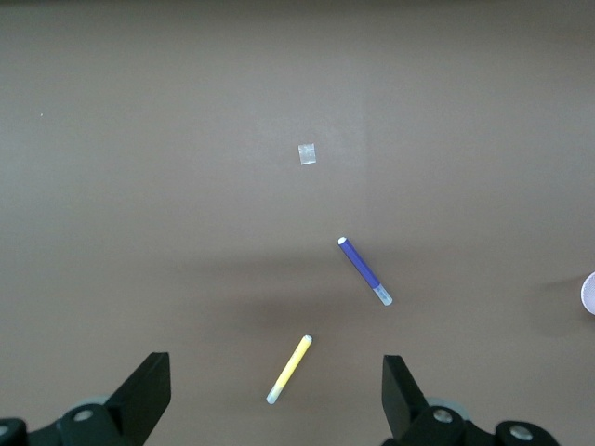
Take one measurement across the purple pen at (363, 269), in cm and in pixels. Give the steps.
Physical span ≈ 13.5 cm
Opposite edges: (340, 238), (389, 304)
Span in the image = √((389 − 340)² + (304 − 238)²) = 82 px
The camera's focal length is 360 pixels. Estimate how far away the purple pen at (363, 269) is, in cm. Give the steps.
Distance from the camera = focal length × physical span / span in the image = 360 × 13.5 / 82 = 59.3 cm
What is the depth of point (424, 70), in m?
0.55
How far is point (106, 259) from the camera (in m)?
0.59
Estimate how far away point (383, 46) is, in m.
0.54
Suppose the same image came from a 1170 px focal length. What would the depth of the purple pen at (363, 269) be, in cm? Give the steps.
Distance from the camera = focal length × physical span / span in the image = 1170 × 13.5 / 82 = 192.6 cm
